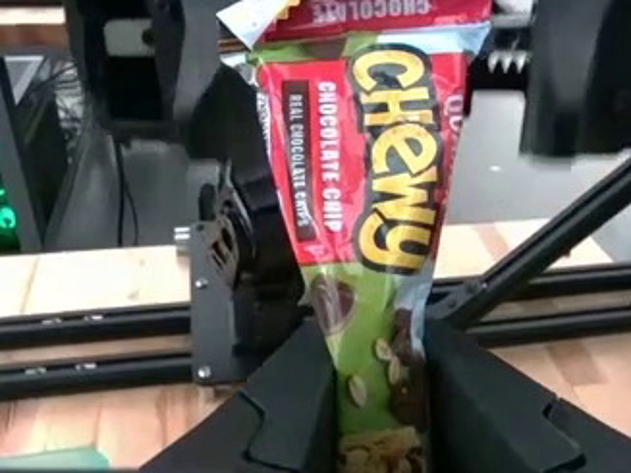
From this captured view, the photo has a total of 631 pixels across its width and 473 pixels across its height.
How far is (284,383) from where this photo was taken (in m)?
0.08

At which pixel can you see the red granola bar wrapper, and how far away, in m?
(373, 178), 0.091 m

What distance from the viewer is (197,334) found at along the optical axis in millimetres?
500

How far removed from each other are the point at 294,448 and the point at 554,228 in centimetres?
45.7

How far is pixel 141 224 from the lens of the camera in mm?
2151

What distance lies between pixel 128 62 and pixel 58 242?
1.97 metres

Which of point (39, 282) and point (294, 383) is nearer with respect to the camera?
point (294, 383)

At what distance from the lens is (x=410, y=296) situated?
3.49 inches

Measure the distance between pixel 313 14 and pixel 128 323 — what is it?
1.506 ft

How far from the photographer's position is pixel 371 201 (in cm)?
9.1

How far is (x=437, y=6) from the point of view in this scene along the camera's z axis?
0.09m

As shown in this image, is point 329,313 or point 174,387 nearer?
point 329,313

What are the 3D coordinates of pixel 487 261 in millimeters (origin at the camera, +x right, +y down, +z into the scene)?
(171, 25, 619)

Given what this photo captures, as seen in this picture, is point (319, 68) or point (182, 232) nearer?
point (319, 68)

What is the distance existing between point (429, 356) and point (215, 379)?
1.303 feet

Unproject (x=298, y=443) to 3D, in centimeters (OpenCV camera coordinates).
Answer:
(-0.2, 2.1, 6.3)

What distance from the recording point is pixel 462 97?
0.09 m

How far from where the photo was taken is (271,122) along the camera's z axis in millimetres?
94
